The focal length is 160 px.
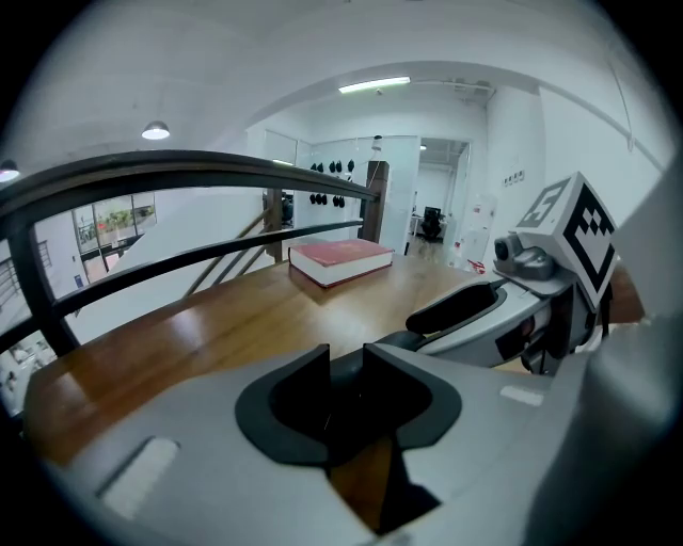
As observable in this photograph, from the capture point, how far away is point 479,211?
1580mm

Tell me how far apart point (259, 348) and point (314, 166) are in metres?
4.090

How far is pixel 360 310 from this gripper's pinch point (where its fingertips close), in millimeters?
166

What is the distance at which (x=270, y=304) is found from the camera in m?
0.262

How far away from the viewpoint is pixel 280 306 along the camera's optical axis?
0.859 ft

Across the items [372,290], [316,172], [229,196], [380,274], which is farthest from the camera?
[229,196]

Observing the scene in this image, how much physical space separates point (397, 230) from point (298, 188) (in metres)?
2.807

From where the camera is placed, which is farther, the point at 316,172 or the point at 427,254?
the point at 427,254

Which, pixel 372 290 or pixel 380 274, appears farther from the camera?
pixel 380 274

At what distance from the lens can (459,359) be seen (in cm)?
8.3

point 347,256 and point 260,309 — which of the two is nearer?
point 260,309

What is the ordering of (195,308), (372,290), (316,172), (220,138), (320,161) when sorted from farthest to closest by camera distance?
(320,161) → (220,138) → (316,172) → (372,290) → (195,308)

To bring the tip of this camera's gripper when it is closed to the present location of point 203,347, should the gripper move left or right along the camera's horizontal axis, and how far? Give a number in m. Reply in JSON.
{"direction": "left", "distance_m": 0.191}

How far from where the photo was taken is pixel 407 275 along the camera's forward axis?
0.434m

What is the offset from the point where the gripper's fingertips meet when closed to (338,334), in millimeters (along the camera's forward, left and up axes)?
(108, 16, -40)

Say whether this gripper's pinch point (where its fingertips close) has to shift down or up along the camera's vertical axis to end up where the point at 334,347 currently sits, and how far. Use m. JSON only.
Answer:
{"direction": "down", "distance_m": 0.049}

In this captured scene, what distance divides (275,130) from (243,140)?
0.735m

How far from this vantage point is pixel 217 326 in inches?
7.63

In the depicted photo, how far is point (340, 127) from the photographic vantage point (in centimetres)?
274.4

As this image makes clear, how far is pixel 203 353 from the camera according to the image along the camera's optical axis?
0.488ft

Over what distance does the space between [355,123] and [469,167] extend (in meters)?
2.293

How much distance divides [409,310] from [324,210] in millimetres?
3644

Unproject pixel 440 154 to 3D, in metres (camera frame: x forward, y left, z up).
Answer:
(2.766, -2.090, 2.501)

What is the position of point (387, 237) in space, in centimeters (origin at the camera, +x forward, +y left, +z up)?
(312.4, -87.1, 62.5)

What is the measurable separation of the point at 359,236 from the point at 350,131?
3.017 meters

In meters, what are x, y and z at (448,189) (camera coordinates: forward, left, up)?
(3.689, -2.850, 2.168)

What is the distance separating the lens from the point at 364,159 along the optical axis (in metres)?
2.824
